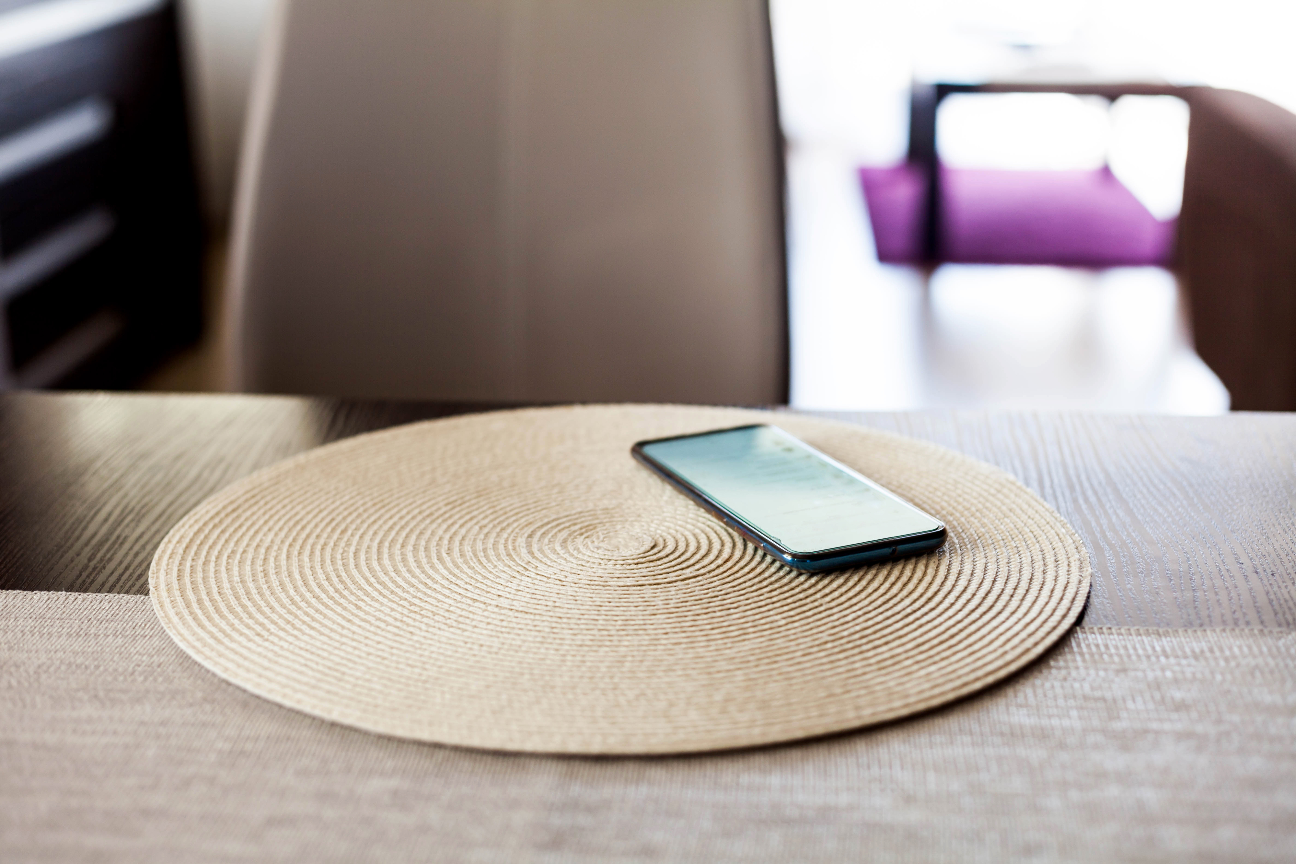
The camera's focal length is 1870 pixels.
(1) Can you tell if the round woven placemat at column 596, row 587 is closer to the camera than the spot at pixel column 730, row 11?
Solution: yes
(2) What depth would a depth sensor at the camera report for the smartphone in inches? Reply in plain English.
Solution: Somewhere near 29.5 in.
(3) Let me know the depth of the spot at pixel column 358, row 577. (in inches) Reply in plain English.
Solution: Somewhere near 27.5 in.
